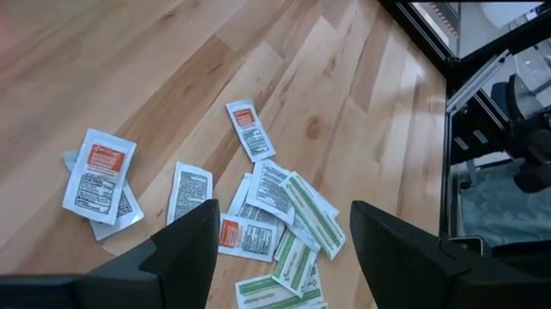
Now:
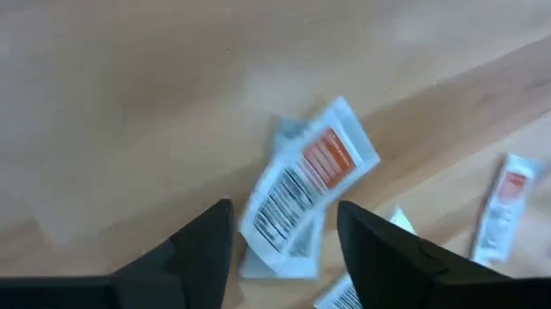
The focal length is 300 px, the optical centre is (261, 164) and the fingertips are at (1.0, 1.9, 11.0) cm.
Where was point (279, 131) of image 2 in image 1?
[68, 161]
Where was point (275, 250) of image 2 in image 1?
[104, 214]
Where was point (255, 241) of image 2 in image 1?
[84, 212]
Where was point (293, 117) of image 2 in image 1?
[71, 151]
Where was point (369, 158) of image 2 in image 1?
[130, 147]
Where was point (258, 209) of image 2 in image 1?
[76, 197]
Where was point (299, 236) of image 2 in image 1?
[117, 202]
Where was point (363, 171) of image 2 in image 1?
[131, 154]
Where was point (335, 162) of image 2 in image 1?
[110, 157]
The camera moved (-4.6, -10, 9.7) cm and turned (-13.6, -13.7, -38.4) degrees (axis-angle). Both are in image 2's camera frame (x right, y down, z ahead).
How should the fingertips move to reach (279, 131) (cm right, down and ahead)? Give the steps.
Match in image 1: (68, 161)
Lens distortion: small
Corrected for the turn = (68, 161) rotated by (13.6, 13.7, 38.4) degrees = (206, 3)
Disparity in y = 3 − 131 = -128 px
Pixels from centre = 3 − 164 = -161 px
Depth = (focal length × move down − pixels from centre × move ahead) ÷ disparity = (300 × (-10) − (-161) × 9.7) ÷ (-128) = (-3000 − (-1561.7)) ÷ (-128) = -1438.3 ÷ (-128) = 11.2 cm
Right of the camera = (x − centre x) × depth ÷ focal length = (279 − 261) × 11.2 ÷ 300 = 0.7 cm
Down from the camera = (y − centre y) × depth ÷ focal length = (131 − 164) × 11.2 ÷ 300 = -1.2 cm
Offset = (right, down, depth) − fingertips = (0.7, -1.2, 11.2) − (1.0, 1.9, 11.0) = (-0.3, -3.1, 0.2) cm
Between the fingers? no
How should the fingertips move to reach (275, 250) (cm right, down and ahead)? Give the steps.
Match in image 1: (104, 214)
Lens distortion: small
Corrected for the turn = (104, 214) rotated by (13.6, 13.7, 38.4) degrees = (205, 67)
Disparity in y = 67 − 250 = -183 px
Pixels from centre = 67 − 164 = -97 px
Depth = (focal length × move down − pixels from centre × move ahead) ÷ disparity = (300 × (-10) − (-97) × 9.7) ÷ (-183) = (-3000 − (-940.9)) ÷ (-183) = -2059.1 ÷ (-183) = 11.3 cm
Right of the camera = (x − centre x) × depth ÷ focal length = (275 − 261) × 11.3 ÷ 300 = 0.5 cm
Down from the camera = (y − centre y) × depth ÷ focal length = (250 − 164) × 11.3 ÷ 300 = 3.2 cm
Offset = (right, down, depth) − fingertips = (0.5, 3.2, 11.3) − (1.0, 1.9, 11.0) = (-0.5, 1.3, 0.3) cm
Between the fingers? maybe
